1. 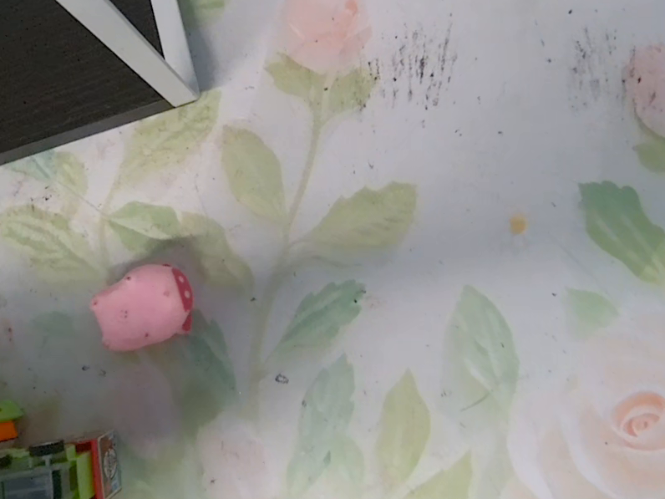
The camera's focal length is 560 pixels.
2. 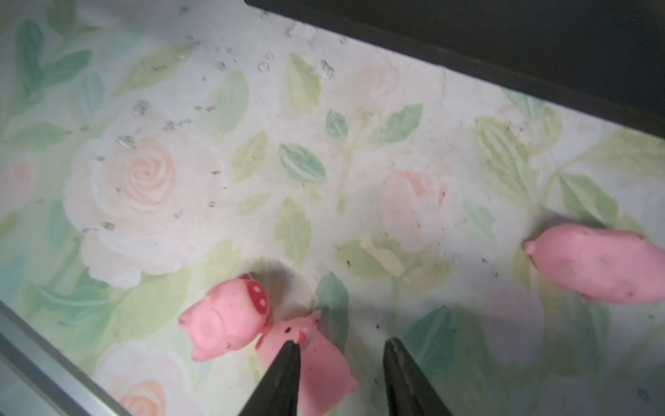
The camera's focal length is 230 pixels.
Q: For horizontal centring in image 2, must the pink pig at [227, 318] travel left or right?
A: right
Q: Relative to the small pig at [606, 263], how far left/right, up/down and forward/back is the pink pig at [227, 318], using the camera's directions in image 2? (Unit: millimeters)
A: 173 to the left; 26 down; 6 forward
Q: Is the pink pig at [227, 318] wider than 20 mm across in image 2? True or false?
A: true
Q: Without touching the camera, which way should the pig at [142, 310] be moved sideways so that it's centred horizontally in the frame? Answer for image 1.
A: right
